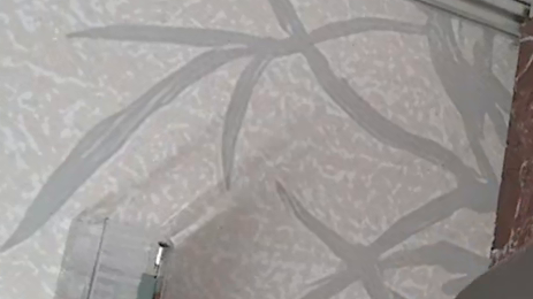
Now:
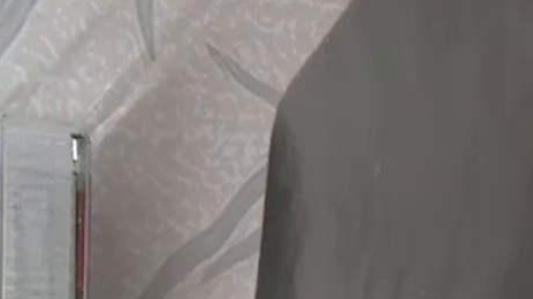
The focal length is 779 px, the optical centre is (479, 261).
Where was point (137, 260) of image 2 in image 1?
out of view
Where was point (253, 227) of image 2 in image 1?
out of view
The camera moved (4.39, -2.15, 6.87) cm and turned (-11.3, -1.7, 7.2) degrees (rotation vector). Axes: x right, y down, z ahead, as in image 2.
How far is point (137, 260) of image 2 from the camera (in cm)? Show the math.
Same point in image 1: out of view, so can't triangulate
Estimated depth ≈ 69.6 cm
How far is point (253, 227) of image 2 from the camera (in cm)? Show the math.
Same point in image 1: out of view, so can't triangulate
Estimated depth ≈ 73.7 cm
